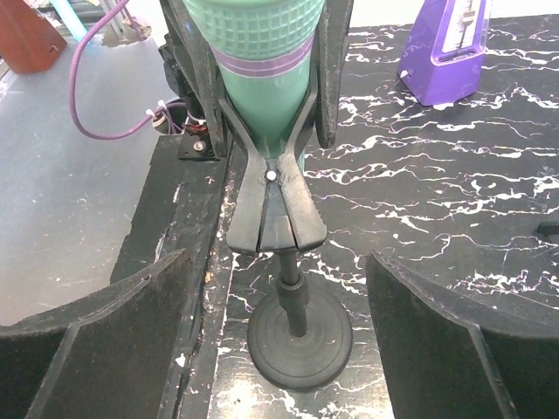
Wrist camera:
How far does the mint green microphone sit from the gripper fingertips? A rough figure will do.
About 0.09 m straight-line.
